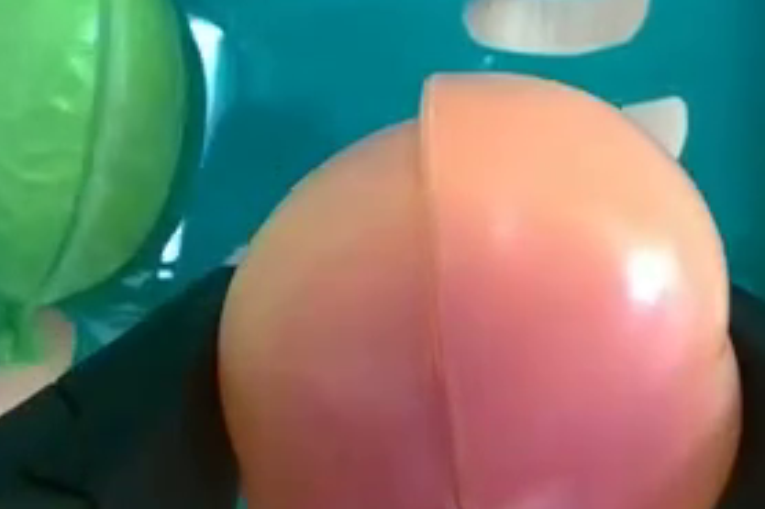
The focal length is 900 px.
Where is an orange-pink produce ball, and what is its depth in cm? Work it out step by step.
Position in the image: (477, 372)
Endpoints: (224, 388), (725, 335)
Span in pixels = √((725 − 224)² + (388 − 335)²) = 504 px
Physical span ≈ 4.5 cm
Depth = focal length × physical span ÷ span in pixels = 900 × 4.5 ÷ 504 = 8.0 cm
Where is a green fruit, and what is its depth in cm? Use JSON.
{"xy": [37, 70], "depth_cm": 13.6}
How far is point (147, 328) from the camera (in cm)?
8.4
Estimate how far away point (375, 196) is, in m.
0.080
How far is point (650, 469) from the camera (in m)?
0.075
